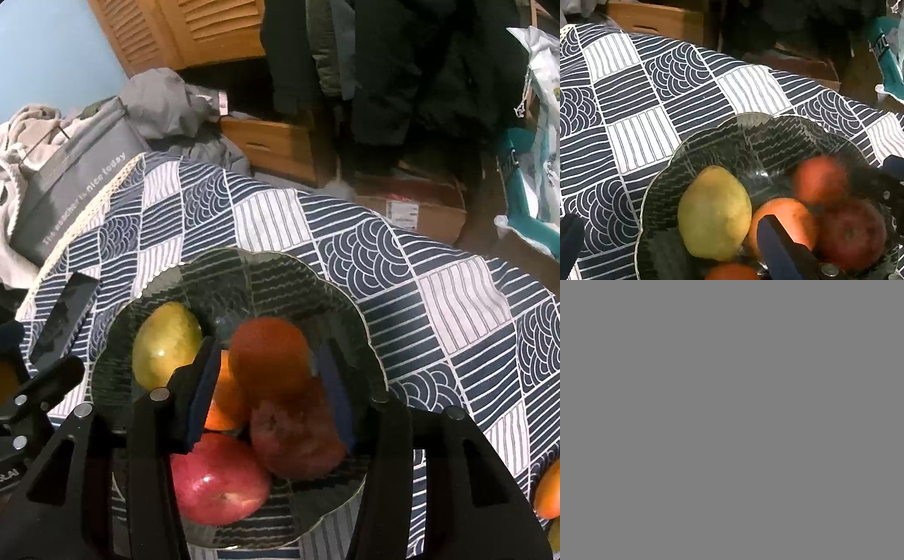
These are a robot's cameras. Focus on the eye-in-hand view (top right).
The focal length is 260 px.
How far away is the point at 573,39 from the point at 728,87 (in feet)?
0.849

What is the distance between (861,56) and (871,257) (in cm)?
55.9

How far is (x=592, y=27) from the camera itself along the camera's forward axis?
33.8 cm

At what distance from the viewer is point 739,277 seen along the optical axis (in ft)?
0.589

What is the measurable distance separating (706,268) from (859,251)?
0.138 m

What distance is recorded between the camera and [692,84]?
1.026 ft

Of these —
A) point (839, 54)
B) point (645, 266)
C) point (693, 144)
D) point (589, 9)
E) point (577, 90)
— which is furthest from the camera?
point (839, 54)

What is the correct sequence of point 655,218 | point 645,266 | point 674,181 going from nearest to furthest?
1. point 645,266
2. point 655,218
3. point 674,181

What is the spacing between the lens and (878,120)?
0.310 meters

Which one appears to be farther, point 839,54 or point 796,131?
point 839,54

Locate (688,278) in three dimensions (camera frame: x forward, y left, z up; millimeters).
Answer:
(207, 34, -126)

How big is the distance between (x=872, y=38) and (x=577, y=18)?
777 mm

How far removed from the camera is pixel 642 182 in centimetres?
24.9

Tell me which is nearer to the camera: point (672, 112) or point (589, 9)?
point (672, 112)

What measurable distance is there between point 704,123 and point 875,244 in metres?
0.218

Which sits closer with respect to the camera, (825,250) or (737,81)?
(825,250)

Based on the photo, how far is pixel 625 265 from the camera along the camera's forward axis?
201 millimetres

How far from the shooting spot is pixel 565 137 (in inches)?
10.07

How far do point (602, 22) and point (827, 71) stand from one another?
699 mm

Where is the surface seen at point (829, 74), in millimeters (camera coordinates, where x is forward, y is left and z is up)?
(704, -296, 190)

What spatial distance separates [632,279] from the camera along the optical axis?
0.636 feet

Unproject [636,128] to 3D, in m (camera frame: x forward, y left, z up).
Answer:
(0.282, 0.110, 0.014)

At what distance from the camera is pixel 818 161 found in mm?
224
